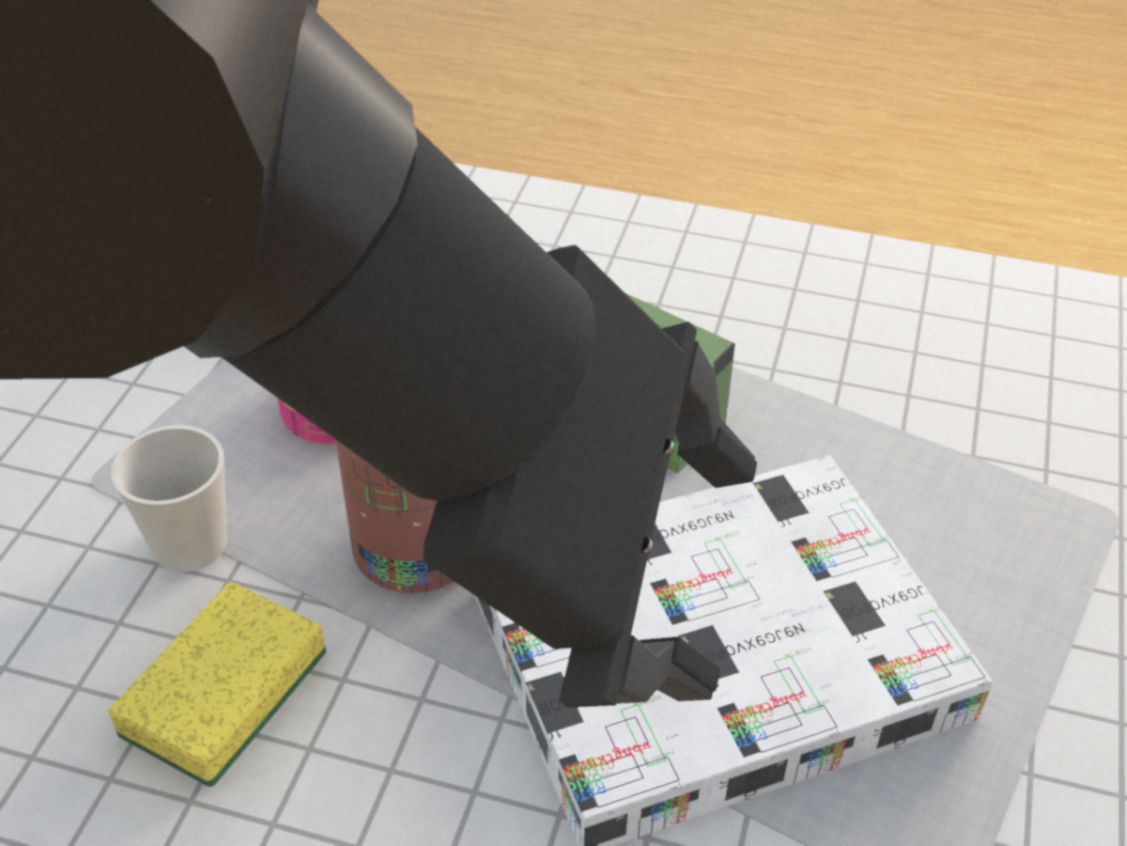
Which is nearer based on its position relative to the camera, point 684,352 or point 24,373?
point 24,373

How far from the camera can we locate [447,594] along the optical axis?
90.6 centimetres

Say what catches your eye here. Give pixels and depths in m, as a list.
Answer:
- sponge (218, 683): 0.824 m
- box (781, 646): 0.828 m

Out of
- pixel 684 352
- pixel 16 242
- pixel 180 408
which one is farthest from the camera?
pixel 180 408

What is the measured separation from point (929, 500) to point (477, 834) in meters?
0.399

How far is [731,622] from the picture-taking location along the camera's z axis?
0.841 metres

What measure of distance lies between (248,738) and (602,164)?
1.781 meters

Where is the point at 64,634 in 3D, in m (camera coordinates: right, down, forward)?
(-0.319, 0.135, 0.883)

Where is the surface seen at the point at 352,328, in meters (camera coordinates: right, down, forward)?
(-0.048, -0.021, 0.314)

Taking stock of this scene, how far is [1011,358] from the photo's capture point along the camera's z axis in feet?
3.542

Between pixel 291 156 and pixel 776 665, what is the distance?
1.948 ft

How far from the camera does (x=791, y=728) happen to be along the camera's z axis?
2.582ft

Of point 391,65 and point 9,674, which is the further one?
point 391,65

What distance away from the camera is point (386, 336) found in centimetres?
31.8

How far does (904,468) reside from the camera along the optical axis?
3.253 feet

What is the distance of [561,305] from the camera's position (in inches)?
13.80

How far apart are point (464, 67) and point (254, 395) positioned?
70.40 inches

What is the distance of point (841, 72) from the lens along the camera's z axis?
106.00 inches
